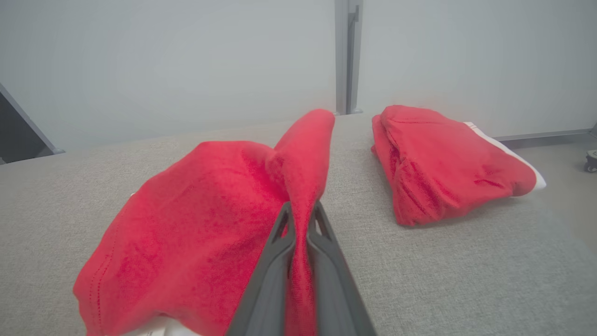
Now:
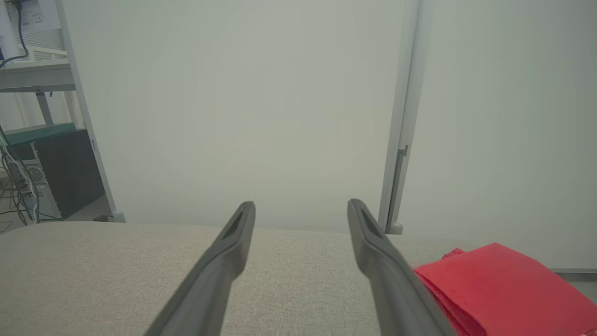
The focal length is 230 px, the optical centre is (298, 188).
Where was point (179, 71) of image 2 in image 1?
out of view
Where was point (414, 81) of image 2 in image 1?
out of view
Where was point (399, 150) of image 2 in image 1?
[349, 14]
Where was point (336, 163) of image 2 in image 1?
[277, 42]
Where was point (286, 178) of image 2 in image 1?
[225, 74]
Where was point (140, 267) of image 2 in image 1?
[59, 189]
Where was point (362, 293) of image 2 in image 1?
hidden
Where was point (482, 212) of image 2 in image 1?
[446, 78]
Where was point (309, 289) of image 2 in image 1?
hidden
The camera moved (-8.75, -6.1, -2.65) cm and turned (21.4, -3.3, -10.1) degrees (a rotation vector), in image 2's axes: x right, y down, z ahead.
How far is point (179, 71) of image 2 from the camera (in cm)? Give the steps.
Same point in image 1: out of view, so can't triangulate
Depth ≈ 65.5 cm
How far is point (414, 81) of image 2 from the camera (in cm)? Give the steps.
Same point in image 1: out of view, so can't triangulate
Depth ≈ 61.5 cm
